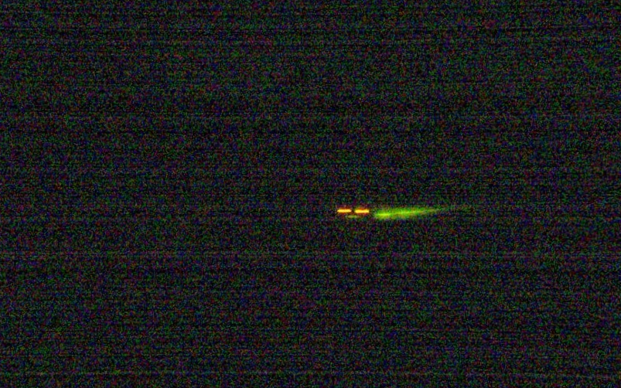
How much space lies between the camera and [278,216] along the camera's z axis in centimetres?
4997

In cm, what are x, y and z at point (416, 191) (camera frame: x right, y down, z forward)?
(1082, -22, 8143)

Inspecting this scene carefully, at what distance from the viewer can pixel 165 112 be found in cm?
4736

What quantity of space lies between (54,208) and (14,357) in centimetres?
1406

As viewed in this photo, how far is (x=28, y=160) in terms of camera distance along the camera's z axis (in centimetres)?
2083

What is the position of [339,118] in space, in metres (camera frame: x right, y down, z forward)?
(2.75, -7.50, 80.08)

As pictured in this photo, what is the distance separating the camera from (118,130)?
44.8m

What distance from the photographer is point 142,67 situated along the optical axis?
4606 centimetres

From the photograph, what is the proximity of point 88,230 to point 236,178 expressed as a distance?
36.0 m

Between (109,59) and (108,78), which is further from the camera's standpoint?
(109,59)

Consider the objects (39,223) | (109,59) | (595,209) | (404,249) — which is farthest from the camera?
(595,209)

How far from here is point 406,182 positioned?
80743mm

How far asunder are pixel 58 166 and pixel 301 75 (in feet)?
190

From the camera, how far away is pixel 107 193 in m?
19.8

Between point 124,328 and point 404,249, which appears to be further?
point 404,249

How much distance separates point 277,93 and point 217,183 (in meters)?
26.7

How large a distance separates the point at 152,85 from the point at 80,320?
41977 millimetres

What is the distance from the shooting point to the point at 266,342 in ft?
18.5

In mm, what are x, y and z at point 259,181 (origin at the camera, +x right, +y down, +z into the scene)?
(-3962, -913, 56797)

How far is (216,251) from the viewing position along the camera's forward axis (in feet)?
76.0

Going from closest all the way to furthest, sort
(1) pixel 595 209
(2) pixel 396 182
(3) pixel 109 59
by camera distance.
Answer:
(3) pixel 109 59, (1) pixel 595 209, (2) pixel 396 182

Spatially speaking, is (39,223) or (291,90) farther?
(291,90)

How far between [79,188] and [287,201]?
136 feet
